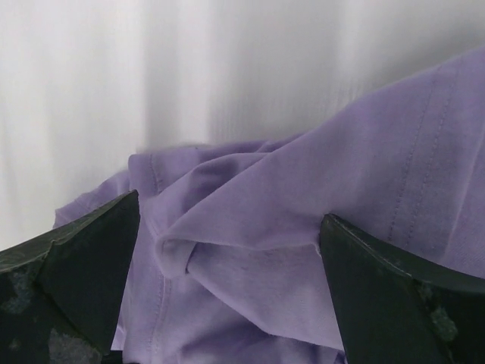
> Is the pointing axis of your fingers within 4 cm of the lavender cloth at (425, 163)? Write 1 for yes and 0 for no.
0
